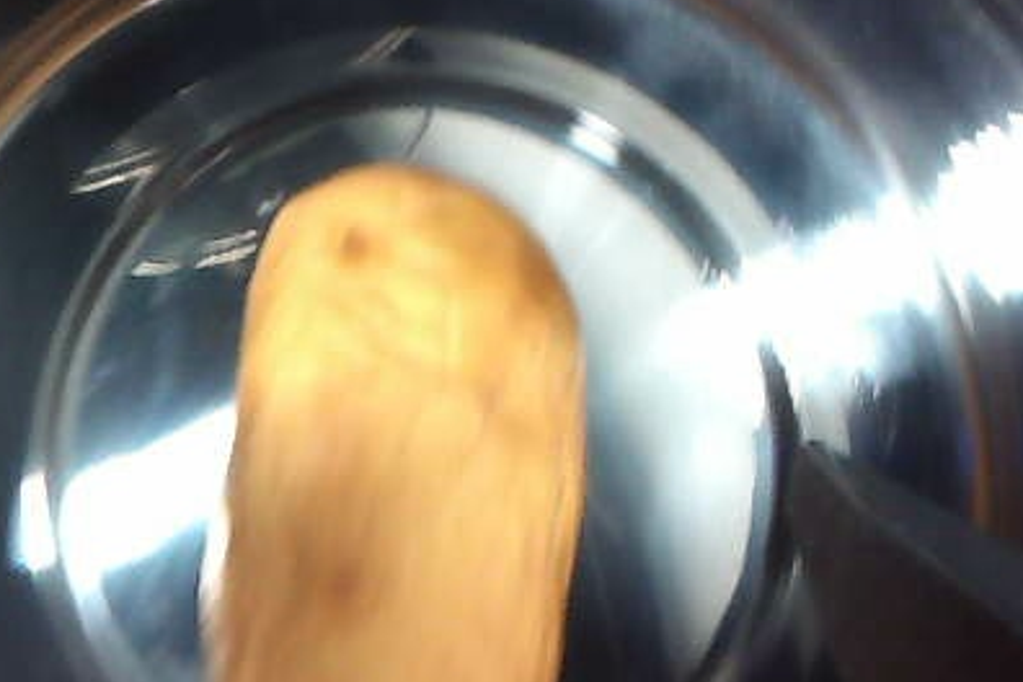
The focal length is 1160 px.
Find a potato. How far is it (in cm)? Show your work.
Pixel: (396, 492)
Opposite edges: (225, 478), (580, 530)
Apparent size = sqrt((580 - 225)^2 + (530 - 478)^2) = 359 px
Real size ≈ 4.8 cm
Distance from the camera = focal length * real size / apparent size = 1160 * 4.8 / 359 = 15.5 cm
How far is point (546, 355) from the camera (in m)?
0.156
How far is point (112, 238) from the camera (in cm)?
20.4
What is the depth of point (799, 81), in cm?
17.5
